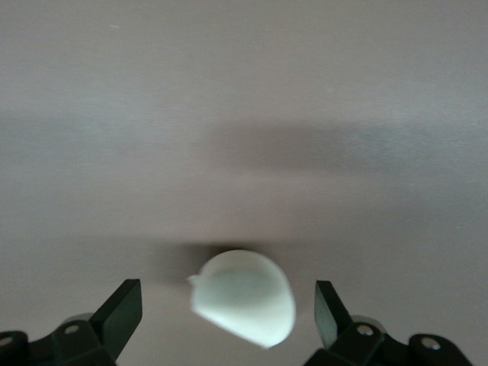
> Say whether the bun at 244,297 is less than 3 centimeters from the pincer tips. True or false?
True.
